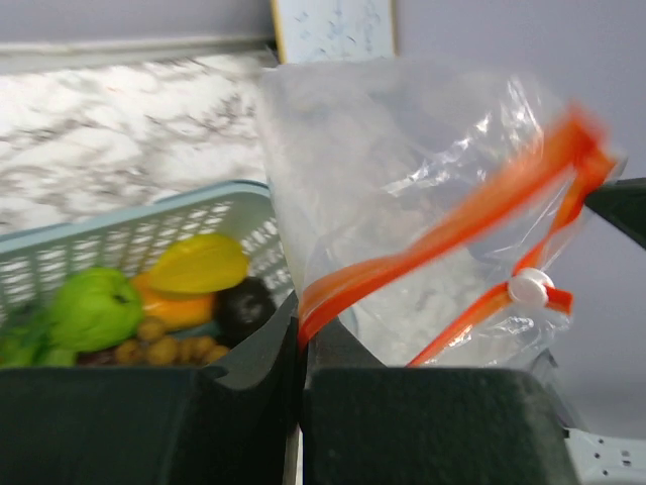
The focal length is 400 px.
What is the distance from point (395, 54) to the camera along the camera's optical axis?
77.5 centimetres

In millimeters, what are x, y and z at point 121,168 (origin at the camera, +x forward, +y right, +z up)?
(461, -240, 93)

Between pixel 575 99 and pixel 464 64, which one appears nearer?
pixel 575 99

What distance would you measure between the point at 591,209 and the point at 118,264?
36.0 centimetres

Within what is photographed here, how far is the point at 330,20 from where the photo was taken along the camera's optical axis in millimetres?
633

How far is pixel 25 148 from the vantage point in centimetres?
41.1

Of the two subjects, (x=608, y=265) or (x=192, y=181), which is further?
(x=608, y=265)

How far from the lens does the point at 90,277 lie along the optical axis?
309 mm

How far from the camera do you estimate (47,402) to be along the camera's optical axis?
0.103ft

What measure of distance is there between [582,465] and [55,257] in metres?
0.61

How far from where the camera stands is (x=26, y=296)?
0.31 metres

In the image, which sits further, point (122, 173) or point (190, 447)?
point (122, 173)

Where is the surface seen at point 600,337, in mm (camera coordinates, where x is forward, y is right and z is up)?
(730, 510, -168)

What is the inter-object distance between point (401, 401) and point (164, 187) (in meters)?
0.50

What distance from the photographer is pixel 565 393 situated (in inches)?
31.59

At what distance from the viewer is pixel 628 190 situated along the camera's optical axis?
20.3 centimetres

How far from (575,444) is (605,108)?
1.580 ft
